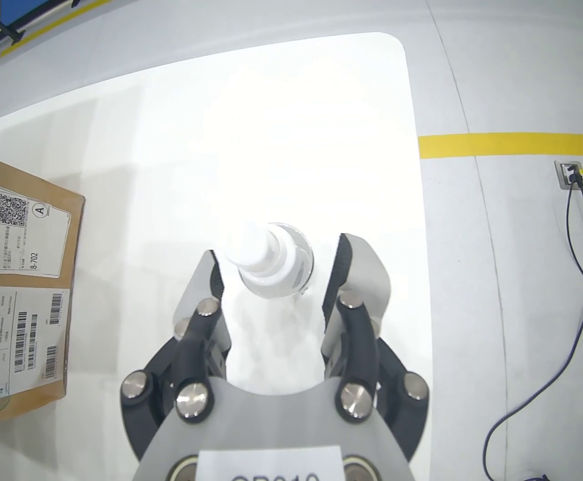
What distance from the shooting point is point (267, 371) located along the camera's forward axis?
7.53 inches

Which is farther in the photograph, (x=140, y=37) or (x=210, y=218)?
(x=140, y=37)

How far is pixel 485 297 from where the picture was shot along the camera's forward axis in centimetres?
67.1

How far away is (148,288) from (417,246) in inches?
10.14

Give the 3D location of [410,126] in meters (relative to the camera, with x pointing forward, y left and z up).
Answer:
(0.204, -0.121, 0.111)

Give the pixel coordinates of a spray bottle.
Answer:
(273, 268)

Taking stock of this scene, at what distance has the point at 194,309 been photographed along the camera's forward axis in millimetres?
88

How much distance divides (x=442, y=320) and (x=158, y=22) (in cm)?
217.8

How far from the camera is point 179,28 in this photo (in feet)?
3.98

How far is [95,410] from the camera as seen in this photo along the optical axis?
8.26 inches

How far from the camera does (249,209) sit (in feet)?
0.71

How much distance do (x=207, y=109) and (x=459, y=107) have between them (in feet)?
3.61

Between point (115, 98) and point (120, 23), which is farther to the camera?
point (120, 23)

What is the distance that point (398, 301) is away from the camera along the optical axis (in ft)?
0.60

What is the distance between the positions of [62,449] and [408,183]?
44.9 centimetres

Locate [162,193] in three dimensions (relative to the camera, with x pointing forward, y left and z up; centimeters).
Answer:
(23.6, 13.3, 5.1)

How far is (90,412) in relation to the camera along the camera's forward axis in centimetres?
21.0

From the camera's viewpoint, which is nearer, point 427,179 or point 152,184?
point 152,184
